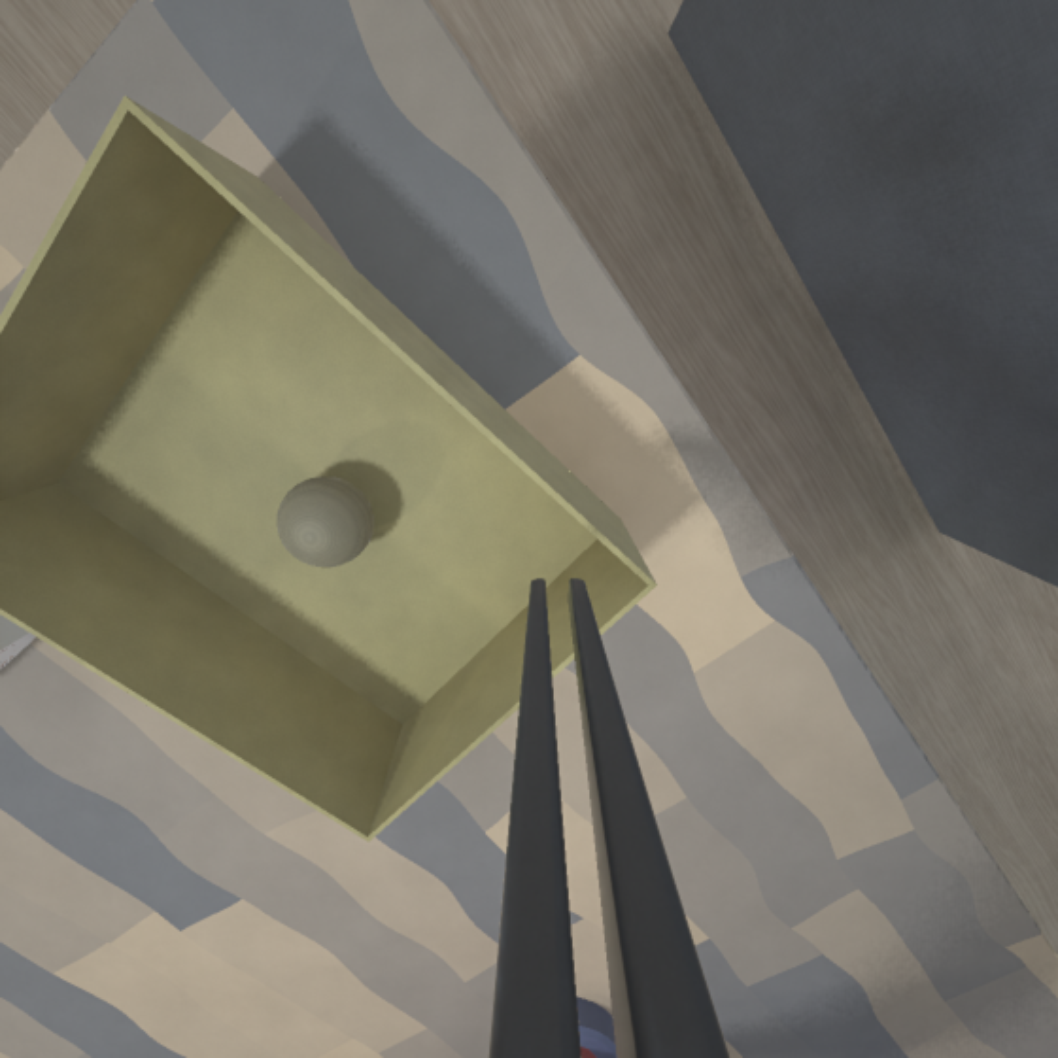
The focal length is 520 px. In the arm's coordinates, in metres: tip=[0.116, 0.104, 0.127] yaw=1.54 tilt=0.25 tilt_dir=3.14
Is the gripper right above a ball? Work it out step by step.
Ball: at (325, 522)
Spot straight below the gripper: (542, 483)
Error right in the picture ≈ -0.089 m
Error up in the picture ≈ -0.006 m
Picture right, in the arm's axes = (cos(yaw), sin(yaw)) = (cos(1.54), sin(1.54)) = (0.031, 1.000)
Picture up, in the arm's axes = (-sin(yaw), cos(yaw)) = (-1.000, 0.031)
Move = error right * picture right + error up * picture up = -0.089 * (0.031, 1.000) + (-0.006) * (-1.000, 0.031) = (0.003, -0.089) m
Goal = tip + move = (0.116, 0.104) + (0.003, -0.089) = (0.119, 0.015) m
Distance to move = sqrt(0.003^2 + (-0.089)^2) = 0.089 m
Lined up (within 0.02 m)? 0.089 >= 0.02, so no
